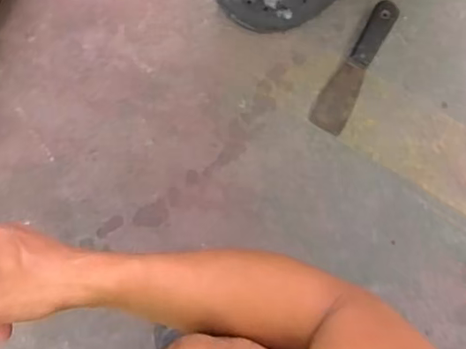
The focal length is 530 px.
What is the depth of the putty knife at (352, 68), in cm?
71.8
